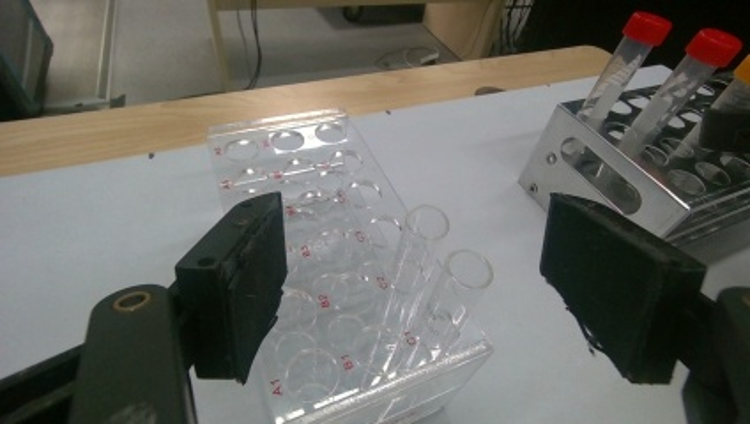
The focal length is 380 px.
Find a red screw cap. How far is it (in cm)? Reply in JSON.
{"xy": [646, 29], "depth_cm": 20.8}
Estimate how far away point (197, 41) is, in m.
1.84
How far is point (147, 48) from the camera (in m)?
1.75
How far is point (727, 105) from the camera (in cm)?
21.5
